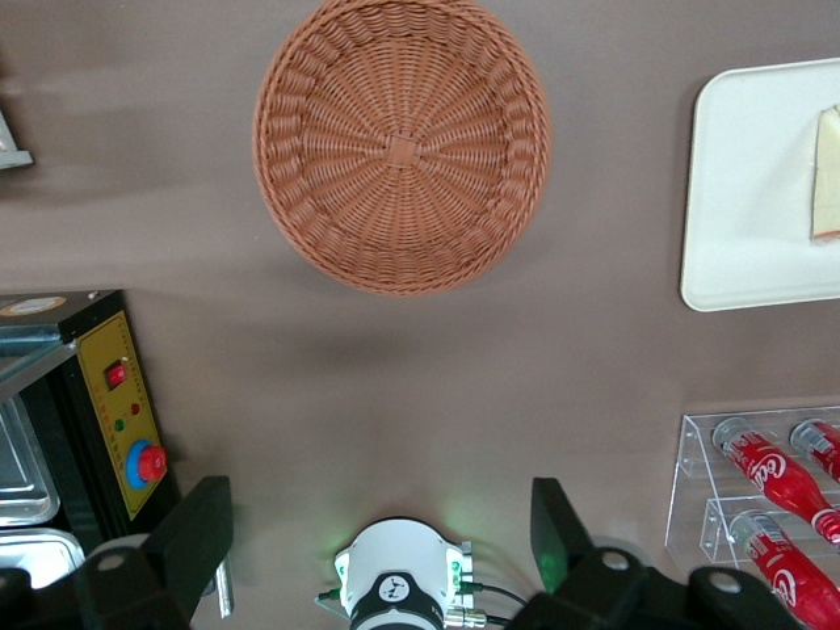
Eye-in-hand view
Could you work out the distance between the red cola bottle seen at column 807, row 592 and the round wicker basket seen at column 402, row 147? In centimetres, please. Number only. 63.0
